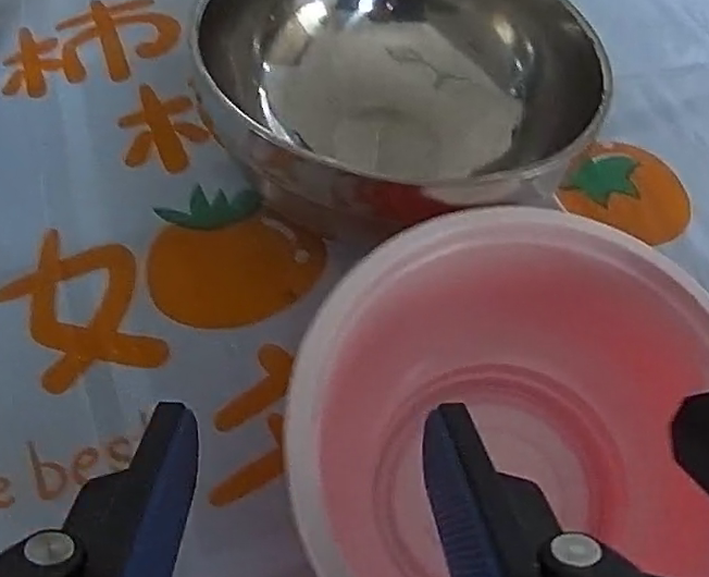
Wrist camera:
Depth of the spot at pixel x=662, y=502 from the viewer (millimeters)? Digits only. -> 159
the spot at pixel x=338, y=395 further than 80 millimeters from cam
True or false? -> true
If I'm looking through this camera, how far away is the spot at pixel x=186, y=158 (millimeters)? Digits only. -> 228
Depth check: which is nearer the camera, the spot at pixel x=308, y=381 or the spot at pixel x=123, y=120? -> spot at pixel x=308, y=381
